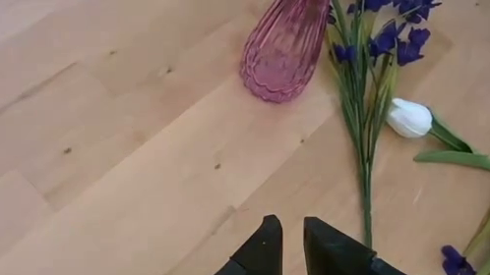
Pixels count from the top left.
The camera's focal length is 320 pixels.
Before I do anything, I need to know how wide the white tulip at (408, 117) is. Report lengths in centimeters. about 4.5 cm
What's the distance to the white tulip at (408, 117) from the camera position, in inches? about 12.1 in
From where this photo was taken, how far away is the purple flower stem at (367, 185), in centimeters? about 29.5 cm
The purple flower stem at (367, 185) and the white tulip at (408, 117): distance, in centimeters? about 8.0 cm
